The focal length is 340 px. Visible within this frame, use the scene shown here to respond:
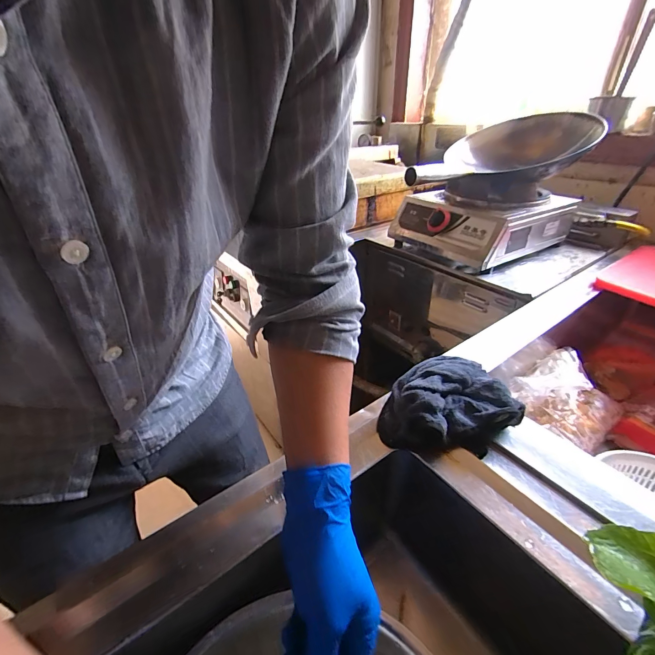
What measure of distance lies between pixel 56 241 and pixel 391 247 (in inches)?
36.53

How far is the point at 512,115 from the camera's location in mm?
1162

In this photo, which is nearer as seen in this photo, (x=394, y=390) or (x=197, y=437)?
(x=394, y=390)

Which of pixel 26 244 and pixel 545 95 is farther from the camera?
pixel 545 95

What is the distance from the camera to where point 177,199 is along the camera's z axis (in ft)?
0.573

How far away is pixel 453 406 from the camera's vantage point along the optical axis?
408 millimetres

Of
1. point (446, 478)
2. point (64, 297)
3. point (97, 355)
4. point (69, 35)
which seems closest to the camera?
point (69, 35)

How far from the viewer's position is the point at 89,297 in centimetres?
17.7

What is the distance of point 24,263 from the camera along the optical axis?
14.9 cm

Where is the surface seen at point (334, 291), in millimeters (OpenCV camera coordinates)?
(6, -33, 302)

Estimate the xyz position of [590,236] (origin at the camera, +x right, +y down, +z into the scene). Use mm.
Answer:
(737, -255, 942)

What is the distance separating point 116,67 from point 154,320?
131mm

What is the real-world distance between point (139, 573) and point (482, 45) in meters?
1.758

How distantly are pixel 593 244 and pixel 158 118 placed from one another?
3.753ft

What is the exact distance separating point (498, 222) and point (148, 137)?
2.435 ft

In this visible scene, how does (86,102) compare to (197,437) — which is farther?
(197,437)

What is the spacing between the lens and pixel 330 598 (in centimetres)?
24.4

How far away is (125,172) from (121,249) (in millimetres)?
37

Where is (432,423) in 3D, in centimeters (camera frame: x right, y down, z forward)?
(11.6, 10.6, 37.1)

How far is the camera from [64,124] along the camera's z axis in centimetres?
13.4

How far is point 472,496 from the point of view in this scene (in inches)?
13.52

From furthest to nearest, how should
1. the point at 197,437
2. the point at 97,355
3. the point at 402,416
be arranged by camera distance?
the point at 197,437 > the point at 402,416 > the point at 97,355

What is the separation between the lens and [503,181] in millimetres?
883
